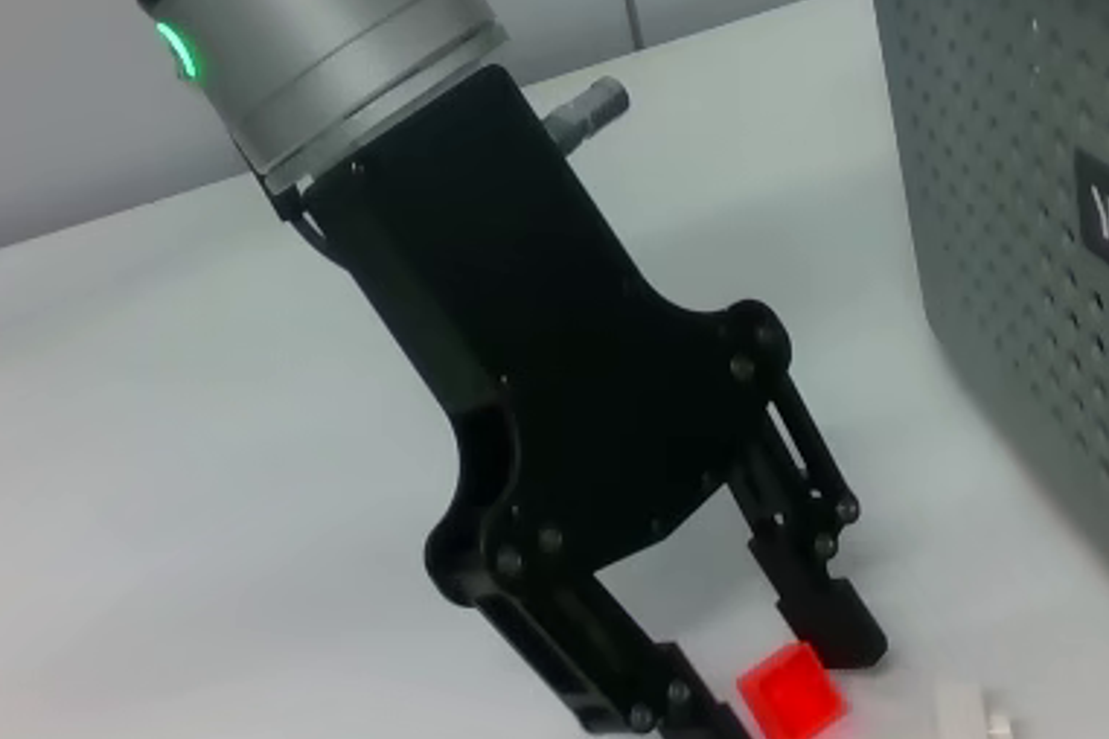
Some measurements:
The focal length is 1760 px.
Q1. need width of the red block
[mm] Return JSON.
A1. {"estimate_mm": 18}

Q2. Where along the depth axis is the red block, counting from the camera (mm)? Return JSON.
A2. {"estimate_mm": 368}

